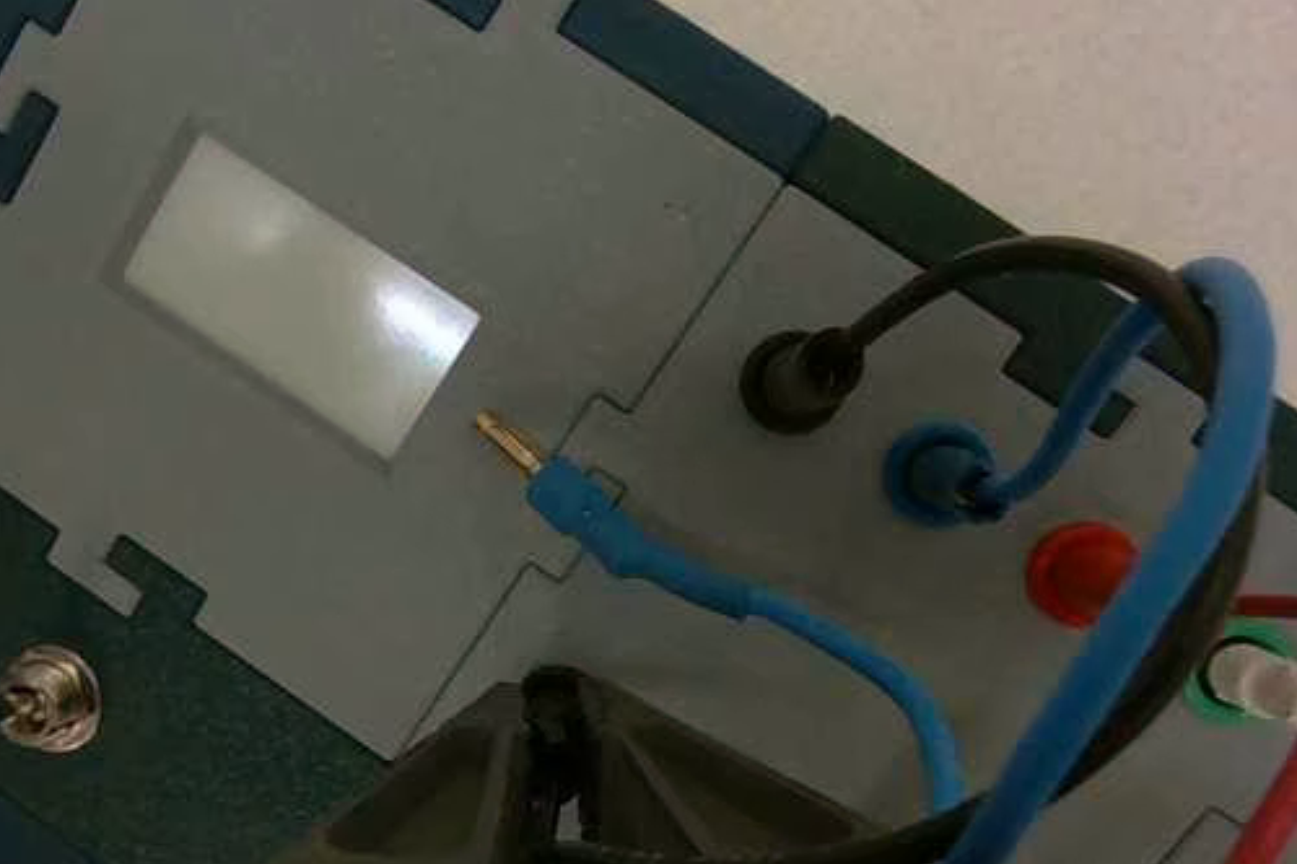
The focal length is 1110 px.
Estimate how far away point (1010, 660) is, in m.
0.151
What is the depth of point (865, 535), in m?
0.152
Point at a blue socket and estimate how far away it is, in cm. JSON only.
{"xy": [942, 468], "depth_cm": 14.6}
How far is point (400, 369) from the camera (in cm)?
15.9
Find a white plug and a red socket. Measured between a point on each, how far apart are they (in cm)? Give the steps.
White plug: at (1246, 678), depth: about 13.7 cm
Red socket: at (1085, 574), depth: about 14.4 cm
Difference across the image: about 2.1 cm
Depth difference = 14.4 - 13.7 = 0.7 cm
Total distance = sqrt(difference across the image^2 + depth difference^2) = sqrt(2.1^2 + 0.7^2) = 2.2 cm
